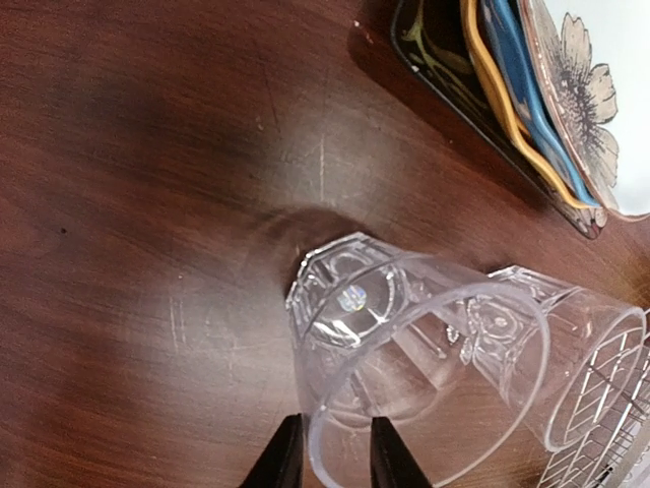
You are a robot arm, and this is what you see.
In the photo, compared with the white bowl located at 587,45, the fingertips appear lower.
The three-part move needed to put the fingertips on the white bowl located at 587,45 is 11.4 centimeters right, 13.0 centimeters up and 7.4 centimeters forward.
